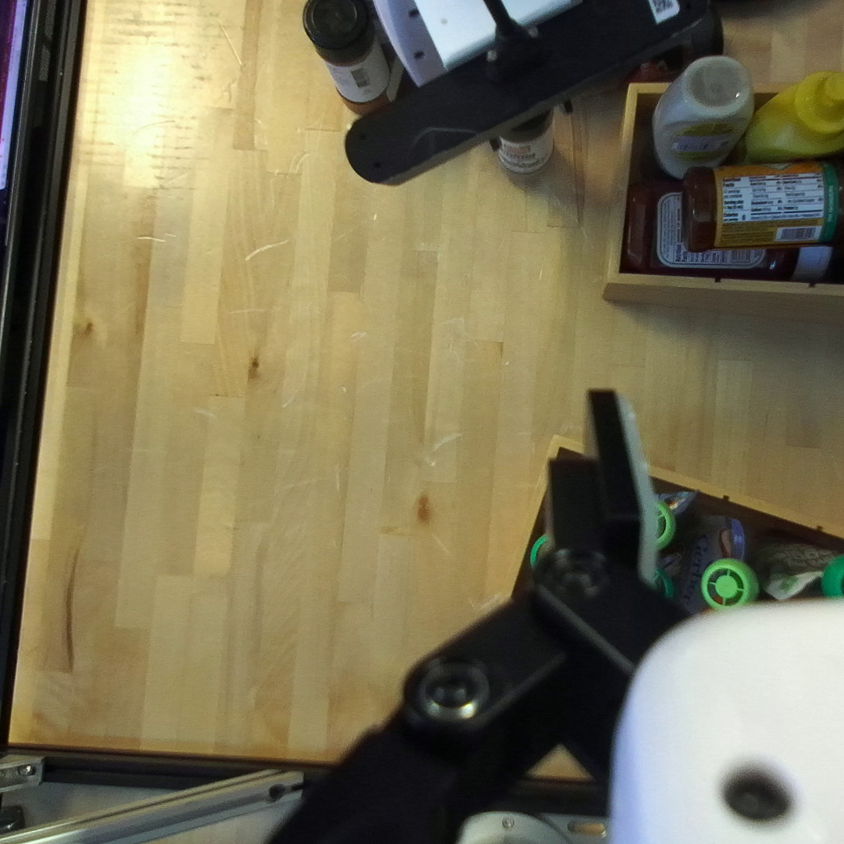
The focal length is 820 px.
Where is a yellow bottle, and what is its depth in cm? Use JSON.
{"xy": [801, 127], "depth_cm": 51.1}
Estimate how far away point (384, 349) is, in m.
0.643
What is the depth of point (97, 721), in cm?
62.7
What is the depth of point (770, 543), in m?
0.562
